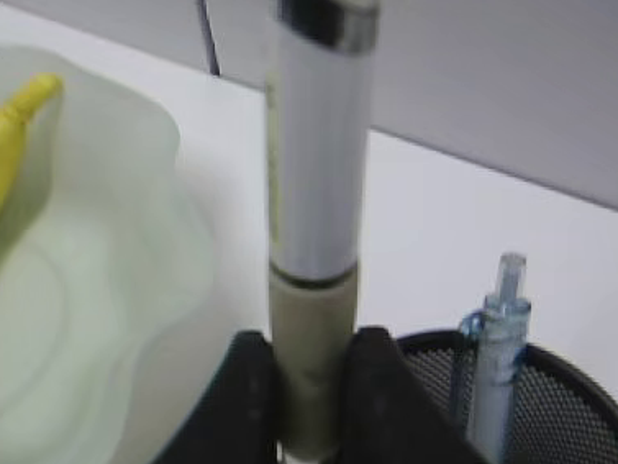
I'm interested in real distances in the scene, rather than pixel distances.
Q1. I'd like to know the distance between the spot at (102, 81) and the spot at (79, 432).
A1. 0.133 m

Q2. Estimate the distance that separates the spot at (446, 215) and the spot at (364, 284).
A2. 0.049 m

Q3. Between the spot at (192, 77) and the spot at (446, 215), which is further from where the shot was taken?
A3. The spot at (192, 77)

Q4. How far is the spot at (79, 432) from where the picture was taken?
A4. 0.285 m

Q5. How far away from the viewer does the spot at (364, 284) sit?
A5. 0.321 m

